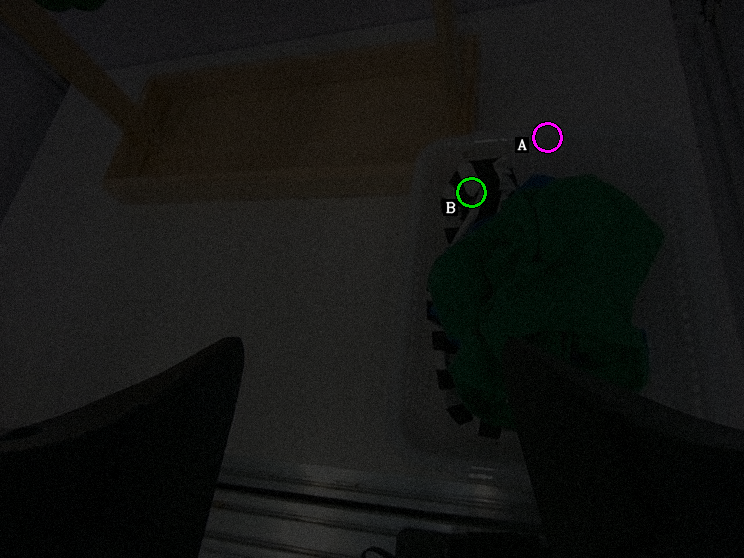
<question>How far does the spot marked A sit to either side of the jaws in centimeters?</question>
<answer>18.5 cm to the right or so.</answer>
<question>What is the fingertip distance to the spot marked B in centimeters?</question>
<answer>I estimate 36.9 cm.</answer>
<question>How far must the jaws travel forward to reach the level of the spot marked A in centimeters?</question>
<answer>About 35.1 cm.</answer>
